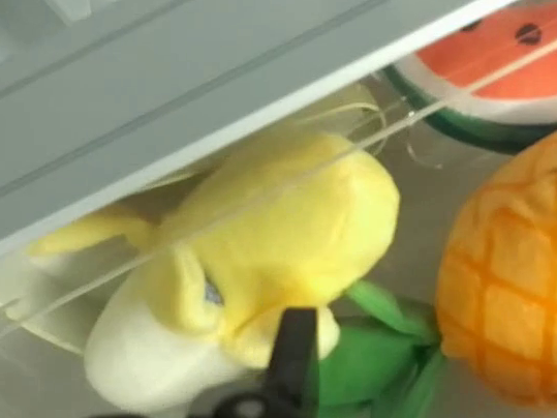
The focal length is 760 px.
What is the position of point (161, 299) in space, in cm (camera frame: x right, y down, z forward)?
(-3.3, 2.6, 22.3)

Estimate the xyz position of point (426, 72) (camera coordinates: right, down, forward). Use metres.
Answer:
(0.047, -0.043, 0.239)

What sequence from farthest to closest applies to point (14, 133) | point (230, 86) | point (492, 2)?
point (14, 133), point (230, 86), point (492, 2)

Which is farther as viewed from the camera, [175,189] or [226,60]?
[175,189]

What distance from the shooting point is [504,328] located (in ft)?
0.673

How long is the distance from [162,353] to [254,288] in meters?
0.042

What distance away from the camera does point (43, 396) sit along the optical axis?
285 mm

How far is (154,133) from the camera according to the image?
0.686 feet

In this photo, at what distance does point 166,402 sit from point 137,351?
2.7 cm

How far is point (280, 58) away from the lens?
0.678 ft

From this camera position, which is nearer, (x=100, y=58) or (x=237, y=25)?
(x=237, y=25)

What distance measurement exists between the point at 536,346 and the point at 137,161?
0.118 meters

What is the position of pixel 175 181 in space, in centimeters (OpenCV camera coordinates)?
(-3.2, -0.8, 24.4)

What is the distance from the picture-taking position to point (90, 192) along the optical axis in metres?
0.204

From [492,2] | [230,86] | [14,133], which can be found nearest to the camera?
[492,2]

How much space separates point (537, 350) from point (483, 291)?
22 mm

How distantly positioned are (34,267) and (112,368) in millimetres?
54

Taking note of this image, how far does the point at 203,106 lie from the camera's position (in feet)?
0.683

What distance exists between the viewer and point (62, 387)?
0.965 feet

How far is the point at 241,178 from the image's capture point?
0.228m

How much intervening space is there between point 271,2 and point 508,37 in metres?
0.077

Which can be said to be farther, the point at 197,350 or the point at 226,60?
the point at 197,350

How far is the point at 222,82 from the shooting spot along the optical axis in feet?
0.692
